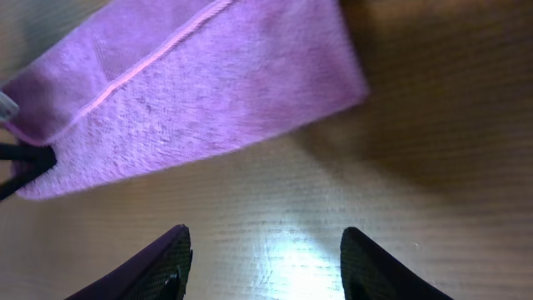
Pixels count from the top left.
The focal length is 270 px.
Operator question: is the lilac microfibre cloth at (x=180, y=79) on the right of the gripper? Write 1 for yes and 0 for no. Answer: 0
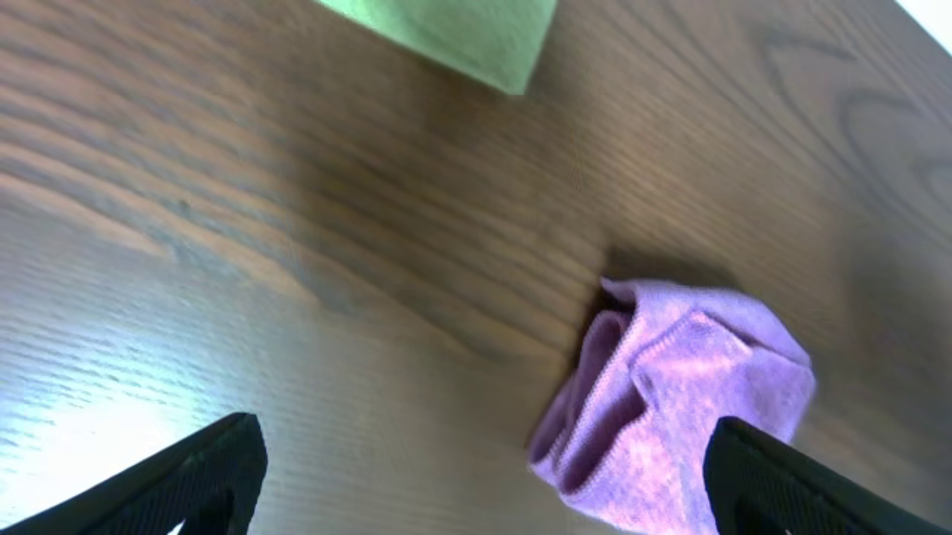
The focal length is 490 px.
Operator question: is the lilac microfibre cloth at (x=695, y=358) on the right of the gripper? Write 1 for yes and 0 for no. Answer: 1
